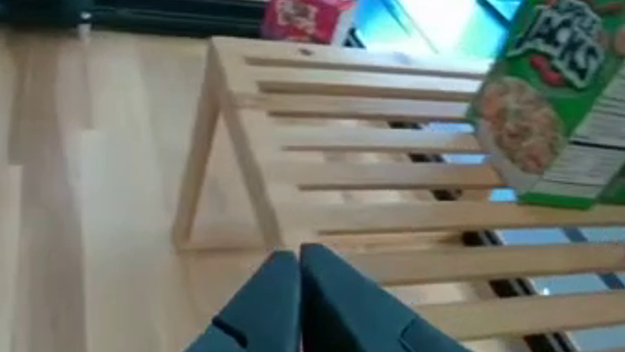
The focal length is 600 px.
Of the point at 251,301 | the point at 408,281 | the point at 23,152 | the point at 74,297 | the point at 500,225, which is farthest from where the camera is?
the point at 23,152

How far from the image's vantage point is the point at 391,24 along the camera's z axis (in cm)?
312.0

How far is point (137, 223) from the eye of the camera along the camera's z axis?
443mm

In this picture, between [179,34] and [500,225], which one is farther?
[179,34]

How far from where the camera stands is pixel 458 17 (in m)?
3.458

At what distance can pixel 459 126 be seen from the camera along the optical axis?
0.350 meters

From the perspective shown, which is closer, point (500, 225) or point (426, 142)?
point (500, 225)

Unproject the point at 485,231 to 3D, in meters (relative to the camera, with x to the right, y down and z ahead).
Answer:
(0.079, 0.025, 0.289)

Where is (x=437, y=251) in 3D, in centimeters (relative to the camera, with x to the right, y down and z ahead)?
(5.3, 3.2, 26.5)

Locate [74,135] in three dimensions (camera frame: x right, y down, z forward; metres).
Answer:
(-0.204, -0.035, 0.492)

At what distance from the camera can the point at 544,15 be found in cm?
29.3

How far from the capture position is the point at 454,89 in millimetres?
375

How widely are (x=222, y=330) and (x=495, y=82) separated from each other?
28.1cm

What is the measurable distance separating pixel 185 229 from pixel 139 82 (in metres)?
0.218

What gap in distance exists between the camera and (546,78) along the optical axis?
0.951 feet

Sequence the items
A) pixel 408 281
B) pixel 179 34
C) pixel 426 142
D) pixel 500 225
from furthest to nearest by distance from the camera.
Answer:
pixel 179 34 > pixel 426 142 > pixel 500 225 > pixel 408 281

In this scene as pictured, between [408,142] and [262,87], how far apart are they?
83 millimetres

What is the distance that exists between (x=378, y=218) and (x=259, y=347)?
20.7 cm

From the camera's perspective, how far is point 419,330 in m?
0.073

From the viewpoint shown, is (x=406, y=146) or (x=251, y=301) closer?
(x=251, y=301)

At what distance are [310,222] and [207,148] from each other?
0.468 feet

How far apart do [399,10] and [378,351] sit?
3.390 m

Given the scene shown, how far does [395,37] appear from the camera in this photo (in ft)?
9.872
